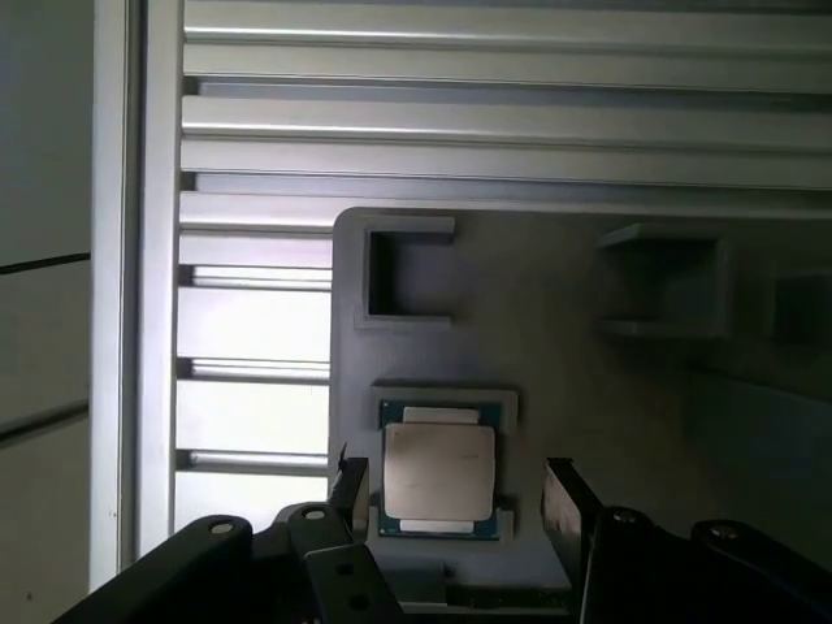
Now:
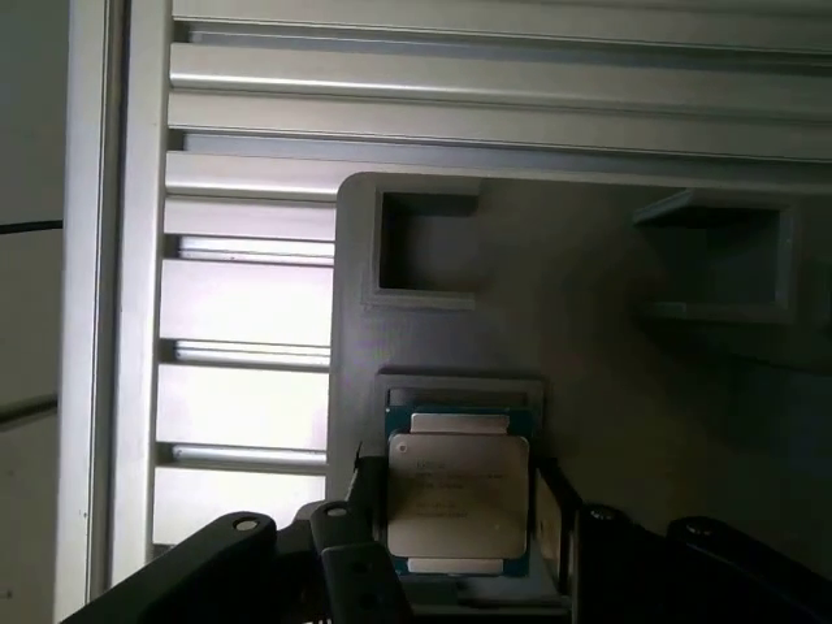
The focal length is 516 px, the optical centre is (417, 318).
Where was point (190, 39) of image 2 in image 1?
[199, 91]
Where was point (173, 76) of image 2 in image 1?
[184, 125]
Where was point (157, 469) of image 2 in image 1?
[177, 473]
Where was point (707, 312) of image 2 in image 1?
[655, 331]
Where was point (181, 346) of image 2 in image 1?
[196, 363]
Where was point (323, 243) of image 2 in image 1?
[322, 270]
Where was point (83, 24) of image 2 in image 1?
[106, 80]
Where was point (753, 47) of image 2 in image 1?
[703, 87]
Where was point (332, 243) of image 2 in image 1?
[330, 270]
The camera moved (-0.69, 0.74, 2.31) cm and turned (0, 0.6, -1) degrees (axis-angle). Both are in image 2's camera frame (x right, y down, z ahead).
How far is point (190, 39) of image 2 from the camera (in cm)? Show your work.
Match in image 1: (199, 91)
Lens distortion: small
Corrected for the turn = (199, 91) rotated by (0, -0.6, 1) degrees = (197, 86)
Disparity in y = 86 − 39 = 47 px
Pixels from centre = 86 − 318 = -232 px
Depth = (focal length × move down − pixels from centre × move ahead) / disparity = (516 × 0.74 − (-232) × 2.31) / 47 = (381.84 − (-535.92)) / 47 = 917.76 / 47 = 19.5 cm
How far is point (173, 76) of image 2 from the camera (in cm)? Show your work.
Match in image 1: (184, 125)
Lens distortion: small
Corrected for the turn = (184, 125) rotated by (0, -0.6, 1) degrees = (181, 120)
Disparity in y = 120 − 76 = 44 px
Pixels from centre = 120 − 318 = -198 px
Depth = (focal length × move down − pixels from centre × move ahead) / disparity = (516 × 0.74 − (-198) × 2.31) / 44 = (381.84 − (-457.38)) / 44 = 839.22 / 44 = 19.1 cm
